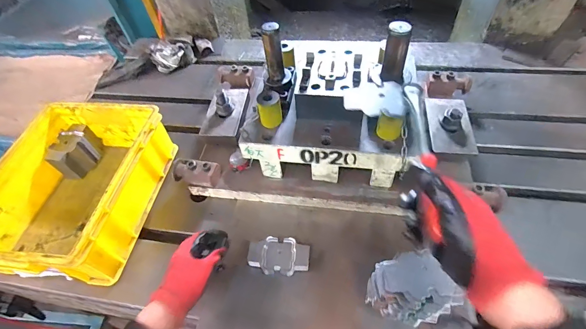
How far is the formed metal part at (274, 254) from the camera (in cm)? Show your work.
Endpoints: (247, 252), (309, 258)
Physical span ≈ 10.6 cm
Span in pixels = √((309 − 247)² + (258 − 252)²) = 62 px
Focal length ≈ 310 px
Depth = focal length × physical span ÷ span in pixels = 310 × 10.6 ÷ 62 = 53.0 cm
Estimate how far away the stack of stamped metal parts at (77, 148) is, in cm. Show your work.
Endpoints: (93, 132), (59, 171)
Physical span ≈ 11.3 cm
Span in pixels = √((93 − 59)² + (171 − 132)²) = 52 px
Depth = focal length × physical span ÷ span in pixels = 310 × 11.3 ÷ 52 = 67.4 cm
